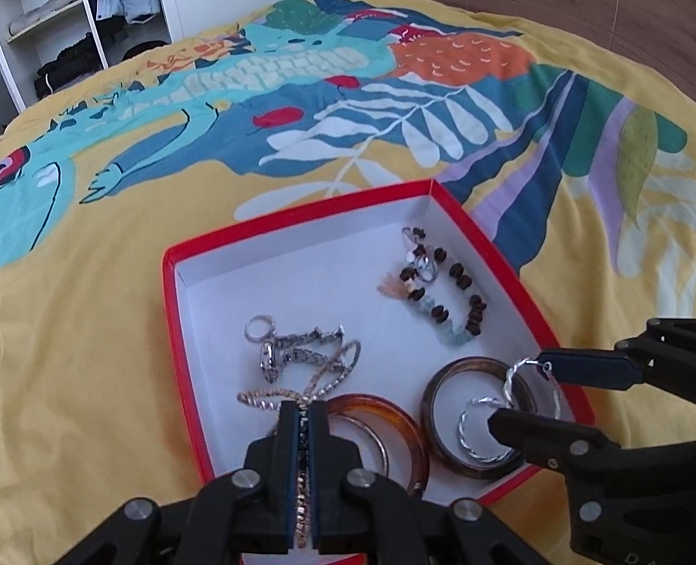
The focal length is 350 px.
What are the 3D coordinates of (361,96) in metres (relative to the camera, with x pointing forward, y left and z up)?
(0.422, -0.025, 0.253)

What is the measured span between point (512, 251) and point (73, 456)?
1.149 feet

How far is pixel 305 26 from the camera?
708 mm

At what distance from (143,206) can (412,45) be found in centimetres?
54.5

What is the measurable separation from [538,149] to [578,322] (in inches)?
9.02

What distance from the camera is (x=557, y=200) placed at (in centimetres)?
29.2

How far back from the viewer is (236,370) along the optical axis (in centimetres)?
19.4

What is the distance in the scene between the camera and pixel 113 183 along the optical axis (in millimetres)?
314

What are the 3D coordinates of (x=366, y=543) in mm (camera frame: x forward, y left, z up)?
(60, -6, -57)

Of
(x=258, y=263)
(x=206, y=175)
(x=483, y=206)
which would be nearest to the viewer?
(x=258, y=263)

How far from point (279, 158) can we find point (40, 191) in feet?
1.168

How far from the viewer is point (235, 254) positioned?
0.748ft

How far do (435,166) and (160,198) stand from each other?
26.4cm

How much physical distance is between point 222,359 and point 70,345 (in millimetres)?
131

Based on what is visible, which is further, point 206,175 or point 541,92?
point 541,92

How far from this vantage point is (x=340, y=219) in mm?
246

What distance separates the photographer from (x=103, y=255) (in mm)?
249

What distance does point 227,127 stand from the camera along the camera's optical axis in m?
0.372

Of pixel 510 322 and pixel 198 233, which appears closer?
pixel 510 322

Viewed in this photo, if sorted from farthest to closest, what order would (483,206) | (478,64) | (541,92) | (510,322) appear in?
(478,64), (541,92), (483,206), (510,322)

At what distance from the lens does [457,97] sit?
0.418 metres

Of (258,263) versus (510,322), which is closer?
(510,322)

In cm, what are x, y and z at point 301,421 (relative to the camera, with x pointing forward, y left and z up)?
(10.6, 1.5, -4.5)
